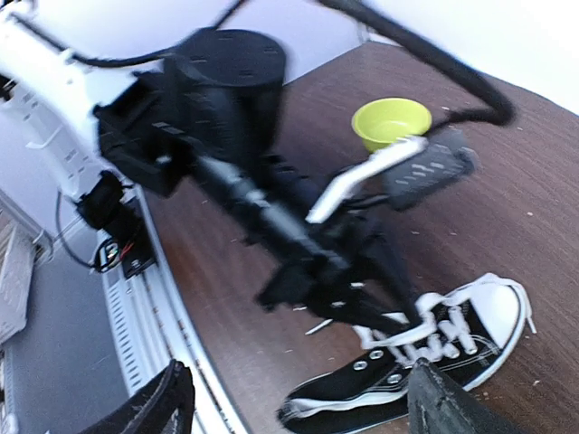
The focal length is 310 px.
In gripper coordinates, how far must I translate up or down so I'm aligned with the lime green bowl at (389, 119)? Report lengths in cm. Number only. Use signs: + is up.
4.3
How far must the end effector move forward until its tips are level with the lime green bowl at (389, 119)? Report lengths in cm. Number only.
41.9
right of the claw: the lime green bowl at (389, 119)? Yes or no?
yes
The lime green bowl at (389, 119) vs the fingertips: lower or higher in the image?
higher
